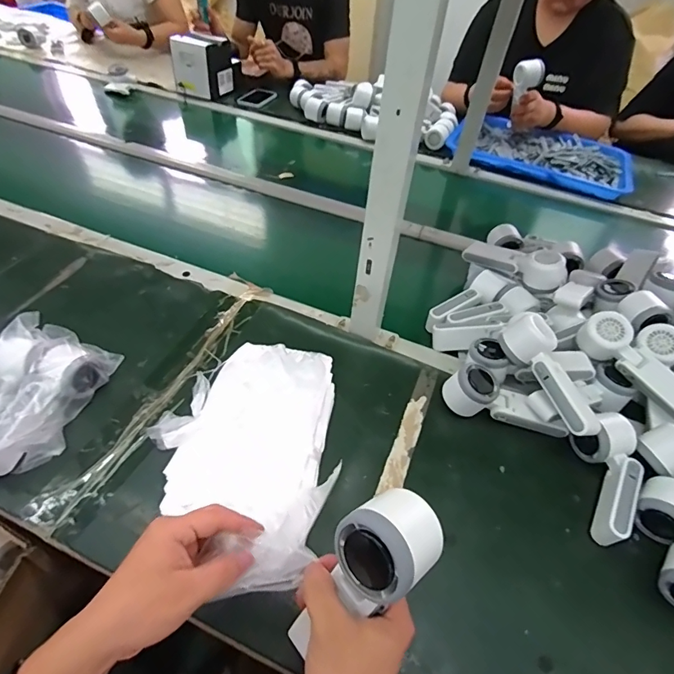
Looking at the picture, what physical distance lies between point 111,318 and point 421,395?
468 millimetres

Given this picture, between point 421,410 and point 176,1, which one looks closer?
point 421,410

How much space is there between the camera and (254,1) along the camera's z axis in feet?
4.995

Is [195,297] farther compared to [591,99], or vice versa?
[591,99]

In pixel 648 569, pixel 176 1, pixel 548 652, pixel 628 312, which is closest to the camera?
pixel 548 652

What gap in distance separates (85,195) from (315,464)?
6.870 feet

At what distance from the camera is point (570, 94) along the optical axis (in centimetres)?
140.1

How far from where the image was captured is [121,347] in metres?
0.617

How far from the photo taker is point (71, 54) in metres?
1.534

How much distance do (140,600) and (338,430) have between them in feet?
0.990

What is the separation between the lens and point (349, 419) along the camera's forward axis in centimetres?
57.2

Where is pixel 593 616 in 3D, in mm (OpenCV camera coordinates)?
(262, 286, 439)

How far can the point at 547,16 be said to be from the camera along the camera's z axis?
1275 millimetres

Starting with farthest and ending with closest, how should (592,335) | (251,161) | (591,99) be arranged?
(251,161) > (591,99) > (592,335)

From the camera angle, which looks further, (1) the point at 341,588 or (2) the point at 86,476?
(2) the point at 86,476

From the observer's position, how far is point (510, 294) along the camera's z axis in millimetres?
707

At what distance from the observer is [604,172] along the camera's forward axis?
3.718 feet

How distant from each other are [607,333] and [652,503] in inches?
8.41

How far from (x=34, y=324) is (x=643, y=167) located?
151.2 centimetres

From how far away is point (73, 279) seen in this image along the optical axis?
71.4cm

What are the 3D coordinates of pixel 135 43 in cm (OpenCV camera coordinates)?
(-71.5, -104.4, 152.5)

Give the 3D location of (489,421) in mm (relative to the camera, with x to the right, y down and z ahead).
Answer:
(207, 114, 581)
